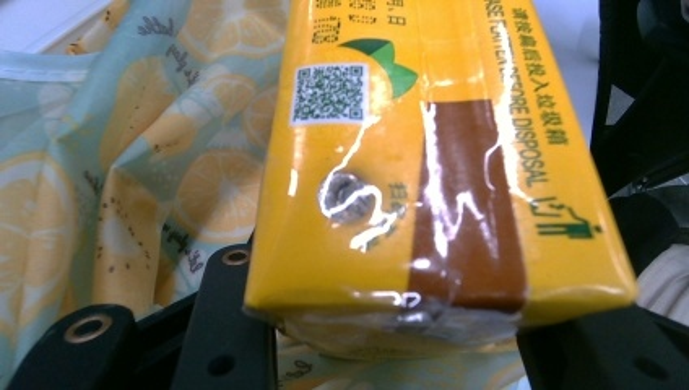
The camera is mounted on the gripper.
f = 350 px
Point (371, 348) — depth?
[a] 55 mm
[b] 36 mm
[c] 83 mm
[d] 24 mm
c
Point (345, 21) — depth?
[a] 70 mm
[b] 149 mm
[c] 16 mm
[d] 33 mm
a
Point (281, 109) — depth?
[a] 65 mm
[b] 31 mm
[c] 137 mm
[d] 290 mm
a
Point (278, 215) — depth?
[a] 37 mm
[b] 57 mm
b
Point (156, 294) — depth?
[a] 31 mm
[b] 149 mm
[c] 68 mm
b
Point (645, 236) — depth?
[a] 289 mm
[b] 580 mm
a
